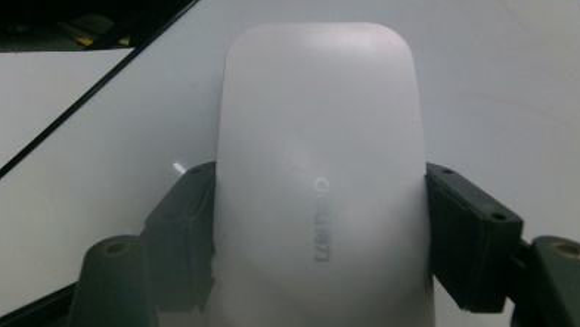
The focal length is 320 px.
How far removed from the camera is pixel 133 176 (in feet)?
0.40

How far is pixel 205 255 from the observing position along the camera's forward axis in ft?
0.27

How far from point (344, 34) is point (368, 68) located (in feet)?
0.04

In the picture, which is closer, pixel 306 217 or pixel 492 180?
pixel 306 217

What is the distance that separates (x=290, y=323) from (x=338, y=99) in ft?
0.20

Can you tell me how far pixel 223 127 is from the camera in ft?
0.30

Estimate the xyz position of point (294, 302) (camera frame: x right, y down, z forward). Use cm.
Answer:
(0.1, 3.6, 8.3)

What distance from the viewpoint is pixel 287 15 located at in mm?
135

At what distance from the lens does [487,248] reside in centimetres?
6.7

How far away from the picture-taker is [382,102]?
0.305 ft

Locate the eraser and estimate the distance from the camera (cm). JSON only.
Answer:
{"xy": [319, 186], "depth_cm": 8.6}

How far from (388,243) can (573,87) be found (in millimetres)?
107

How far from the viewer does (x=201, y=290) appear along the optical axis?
0.08 m

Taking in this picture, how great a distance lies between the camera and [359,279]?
8.3cm

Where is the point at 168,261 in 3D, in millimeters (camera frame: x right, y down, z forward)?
(-27, 22, 70)

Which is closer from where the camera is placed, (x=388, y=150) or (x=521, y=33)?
(x=388, y=150)

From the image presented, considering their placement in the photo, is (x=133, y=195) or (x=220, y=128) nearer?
(x=220, y=128)

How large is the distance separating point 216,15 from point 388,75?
0.270 ft
